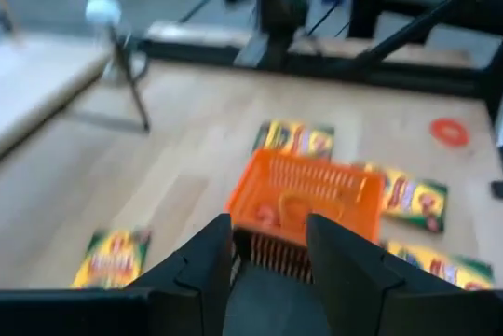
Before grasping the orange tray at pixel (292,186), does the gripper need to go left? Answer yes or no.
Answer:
No
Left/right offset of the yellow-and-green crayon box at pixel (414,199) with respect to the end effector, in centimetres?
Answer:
Right: 20.0 cm
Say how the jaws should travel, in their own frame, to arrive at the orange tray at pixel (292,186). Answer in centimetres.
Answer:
Right: 5.7 cm, down: 9.9 cm, forward: 27.0 cm
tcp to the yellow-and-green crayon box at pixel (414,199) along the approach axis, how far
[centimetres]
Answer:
Around 23.2 cm
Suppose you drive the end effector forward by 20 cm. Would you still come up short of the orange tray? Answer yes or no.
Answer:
Yes
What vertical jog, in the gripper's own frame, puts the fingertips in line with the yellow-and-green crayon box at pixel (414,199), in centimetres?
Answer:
Down: 10.0 cm
